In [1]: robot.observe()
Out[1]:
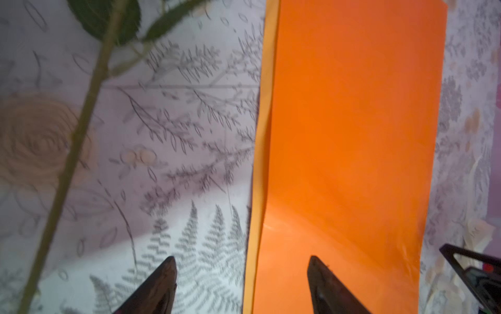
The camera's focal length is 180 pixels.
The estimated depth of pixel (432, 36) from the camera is 240 mm.
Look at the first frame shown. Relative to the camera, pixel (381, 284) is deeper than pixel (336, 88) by 61 mm.
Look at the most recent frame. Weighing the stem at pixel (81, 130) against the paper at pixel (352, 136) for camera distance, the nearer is the stem.
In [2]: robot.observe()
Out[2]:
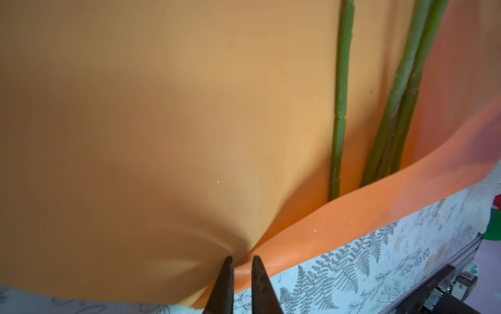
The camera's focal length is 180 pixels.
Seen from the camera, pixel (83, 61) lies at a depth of 50 mm.
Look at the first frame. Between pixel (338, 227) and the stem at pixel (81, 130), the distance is 223 mm.
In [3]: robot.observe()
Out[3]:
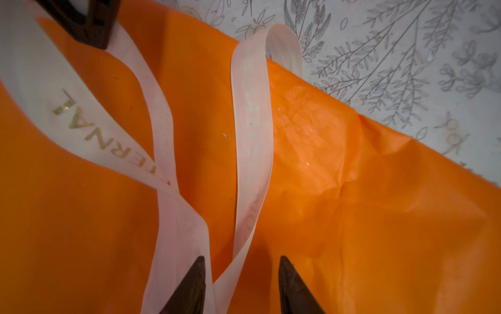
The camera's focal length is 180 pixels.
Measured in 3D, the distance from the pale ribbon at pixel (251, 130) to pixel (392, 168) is 88 mm.
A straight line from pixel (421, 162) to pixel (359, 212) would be 43 mm long.
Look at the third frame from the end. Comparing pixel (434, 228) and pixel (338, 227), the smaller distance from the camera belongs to pixel (338, 227).
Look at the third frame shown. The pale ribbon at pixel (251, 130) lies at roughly 117 mm from the camera.
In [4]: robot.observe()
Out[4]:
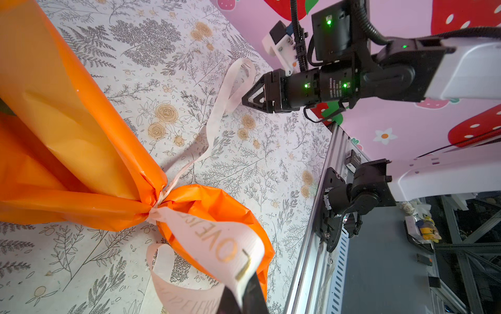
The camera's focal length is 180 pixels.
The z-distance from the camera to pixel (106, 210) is 175 mm.
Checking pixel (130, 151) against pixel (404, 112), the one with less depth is pixel (130, 151).
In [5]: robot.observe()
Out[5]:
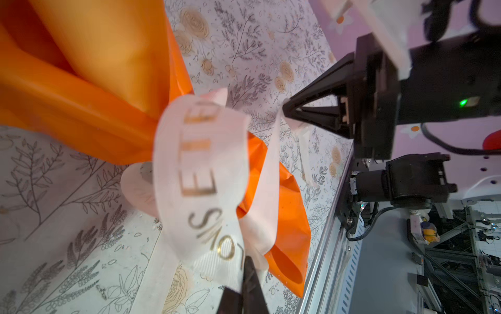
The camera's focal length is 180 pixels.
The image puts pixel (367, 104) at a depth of 149 mm.
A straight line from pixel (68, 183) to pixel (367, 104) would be 251 mm long.
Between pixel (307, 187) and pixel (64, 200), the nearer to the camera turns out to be pixel (64, 200).
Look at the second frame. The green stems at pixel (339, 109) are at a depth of 97 mm.
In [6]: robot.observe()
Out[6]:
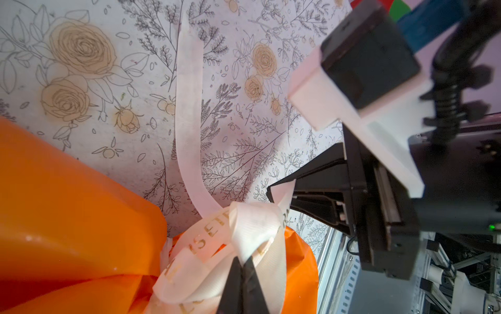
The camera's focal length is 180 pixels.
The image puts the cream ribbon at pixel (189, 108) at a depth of 179 mm.
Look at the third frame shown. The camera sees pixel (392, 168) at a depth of 106 mm.
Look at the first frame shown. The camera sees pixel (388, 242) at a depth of 229 mm.
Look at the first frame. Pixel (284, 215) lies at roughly 153 mm from the camera.
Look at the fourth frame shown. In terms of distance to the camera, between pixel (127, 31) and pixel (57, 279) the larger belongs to pixel (127, 31).
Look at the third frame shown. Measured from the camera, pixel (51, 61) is 73 mm away.
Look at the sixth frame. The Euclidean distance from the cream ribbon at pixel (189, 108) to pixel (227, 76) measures 60 mm.
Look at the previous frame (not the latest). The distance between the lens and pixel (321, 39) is 452 mm.
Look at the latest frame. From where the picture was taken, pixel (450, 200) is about 99 mm away.
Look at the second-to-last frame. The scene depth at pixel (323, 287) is 297 mm.
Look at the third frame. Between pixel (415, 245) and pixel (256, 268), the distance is 91 mm.
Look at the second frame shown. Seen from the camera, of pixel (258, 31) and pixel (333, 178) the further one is pixel (333, 178).
